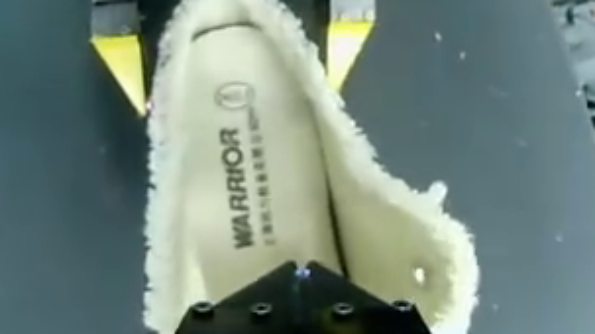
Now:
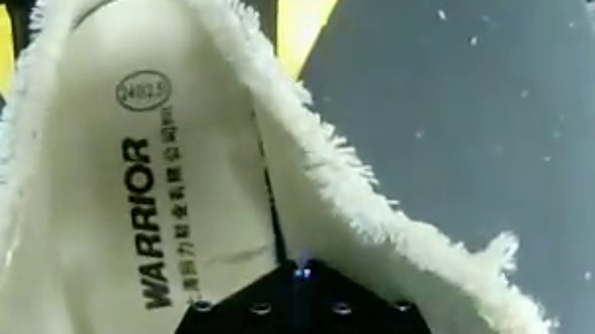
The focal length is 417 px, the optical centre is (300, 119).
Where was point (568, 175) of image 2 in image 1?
[544, 164]
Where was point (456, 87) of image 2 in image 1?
[451, 96]
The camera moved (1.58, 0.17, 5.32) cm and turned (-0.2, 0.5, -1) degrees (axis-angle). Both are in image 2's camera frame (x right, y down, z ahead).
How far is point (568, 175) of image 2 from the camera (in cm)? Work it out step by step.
In image 1: (544, 164)
Lens distortion: too large to triangulate
Depth by eye ≈ 18.1 cm
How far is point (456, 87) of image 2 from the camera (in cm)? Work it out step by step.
In image 1: (451, 96)
Lens distortion: too large to triangulate
Depth by eye ≈ 17.0 cm
